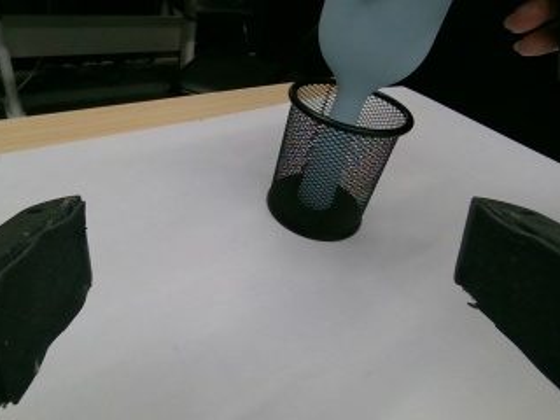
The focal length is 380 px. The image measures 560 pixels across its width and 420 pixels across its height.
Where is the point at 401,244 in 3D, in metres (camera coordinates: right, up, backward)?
(0.100, -0.028, -0.325)

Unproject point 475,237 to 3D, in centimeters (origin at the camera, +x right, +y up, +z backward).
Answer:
(4.4, -0.6, -8.9)

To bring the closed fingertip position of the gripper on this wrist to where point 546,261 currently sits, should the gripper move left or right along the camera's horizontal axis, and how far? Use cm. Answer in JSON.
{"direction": "right", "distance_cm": 4.8}

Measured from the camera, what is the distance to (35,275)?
64 millimetres

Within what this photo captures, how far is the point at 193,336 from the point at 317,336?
0.249ft

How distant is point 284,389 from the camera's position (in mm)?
205

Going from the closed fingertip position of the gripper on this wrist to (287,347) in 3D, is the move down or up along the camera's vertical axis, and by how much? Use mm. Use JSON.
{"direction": "down", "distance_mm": 79}

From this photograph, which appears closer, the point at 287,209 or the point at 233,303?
the point at 233,303

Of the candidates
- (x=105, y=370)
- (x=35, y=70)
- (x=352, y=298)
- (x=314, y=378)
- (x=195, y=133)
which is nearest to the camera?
(x=105, y=370)

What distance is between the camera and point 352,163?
26.3cm

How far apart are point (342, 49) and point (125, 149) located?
21.4 centimetres

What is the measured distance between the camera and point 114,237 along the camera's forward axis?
25.9 cm

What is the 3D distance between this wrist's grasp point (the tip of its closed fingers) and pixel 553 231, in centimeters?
6.3

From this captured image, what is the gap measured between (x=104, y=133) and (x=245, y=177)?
16.9 cm

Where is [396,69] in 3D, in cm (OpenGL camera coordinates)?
(7.3, 9.0, -24.7)

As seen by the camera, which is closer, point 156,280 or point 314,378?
point 314,378

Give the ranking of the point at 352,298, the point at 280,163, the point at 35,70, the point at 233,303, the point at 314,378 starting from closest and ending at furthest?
1. the point at 314,378
2. the point at 233,303
3. the point at 352,298
4. the point at 280,163
5. the point at 35,70

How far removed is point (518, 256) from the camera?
78 millimetres

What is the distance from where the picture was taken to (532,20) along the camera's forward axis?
260mm

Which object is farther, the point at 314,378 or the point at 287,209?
the point at 287,209

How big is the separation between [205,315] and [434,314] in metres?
0.159

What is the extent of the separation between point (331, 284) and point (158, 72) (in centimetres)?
208.7

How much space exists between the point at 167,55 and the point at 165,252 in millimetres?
2229

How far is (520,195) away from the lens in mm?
439

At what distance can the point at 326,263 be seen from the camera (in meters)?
0.288

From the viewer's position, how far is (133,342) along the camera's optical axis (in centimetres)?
20.4

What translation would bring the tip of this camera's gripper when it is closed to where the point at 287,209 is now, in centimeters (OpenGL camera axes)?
(0.5, 0.3, -19.0)
